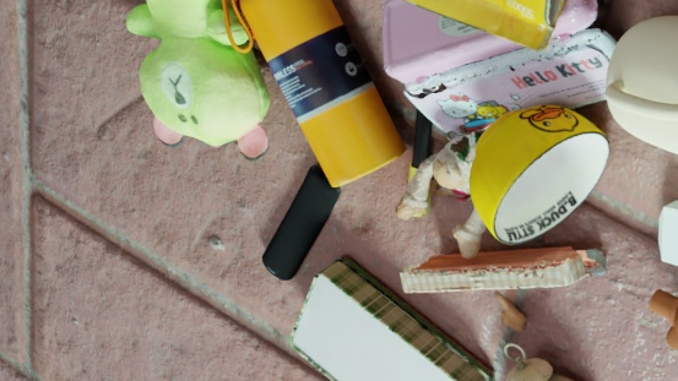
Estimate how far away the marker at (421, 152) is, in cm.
100.7
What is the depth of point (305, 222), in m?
1.120
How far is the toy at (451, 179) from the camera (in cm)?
95.7
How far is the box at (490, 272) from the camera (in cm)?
97.7
